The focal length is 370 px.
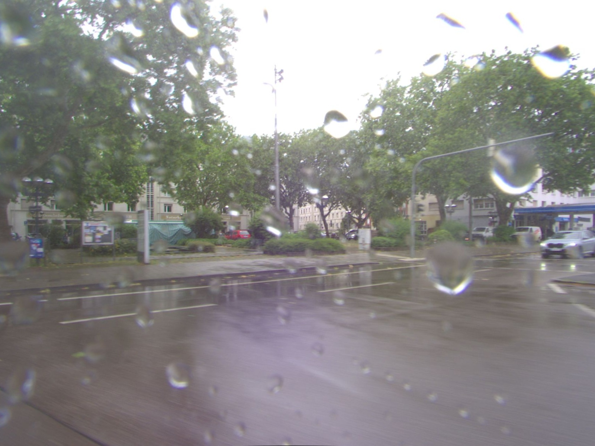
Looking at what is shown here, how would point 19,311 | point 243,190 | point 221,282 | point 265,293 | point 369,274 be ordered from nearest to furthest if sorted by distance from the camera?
point 19,311
point 221,282
point 369,274
point 265,293
point 243,190

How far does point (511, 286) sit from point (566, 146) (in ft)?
113

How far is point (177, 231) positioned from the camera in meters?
38.2

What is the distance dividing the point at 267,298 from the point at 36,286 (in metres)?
19.3

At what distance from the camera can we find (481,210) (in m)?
61.3

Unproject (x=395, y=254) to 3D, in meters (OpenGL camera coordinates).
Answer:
(6.51, -2.03, -24.33)

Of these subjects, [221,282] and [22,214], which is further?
[22,214]

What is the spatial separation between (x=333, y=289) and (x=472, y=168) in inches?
1305

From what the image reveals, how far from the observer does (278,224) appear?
24.9 metres

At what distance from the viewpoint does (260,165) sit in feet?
209

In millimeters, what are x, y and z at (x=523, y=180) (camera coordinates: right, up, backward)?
(19991, 3612, -32974)

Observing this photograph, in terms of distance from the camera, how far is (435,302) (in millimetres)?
8366

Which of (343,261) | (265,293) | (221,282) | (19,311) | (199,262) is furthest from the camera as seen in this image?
(265,293)

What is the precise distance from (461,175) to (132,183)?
36987 mm

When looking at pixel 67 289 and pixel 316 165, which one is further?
pixel 316 165

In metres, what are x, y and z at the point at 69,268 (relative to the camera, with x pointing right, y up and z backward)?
(-9.49, -1.81, -14.97)

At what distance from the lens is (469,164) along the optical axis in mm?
36685

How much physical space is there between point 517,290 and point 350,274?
6.11 metres

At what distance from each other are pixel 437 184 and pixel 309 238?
79.8 ft

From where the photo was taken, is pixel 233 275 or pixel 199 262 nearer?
pixel 233 275

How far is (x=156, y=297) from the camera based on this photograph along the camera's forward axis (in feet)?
30.1

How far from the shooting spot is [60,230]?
1211 inches

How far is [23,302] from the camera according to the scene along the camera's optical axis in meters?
8.50
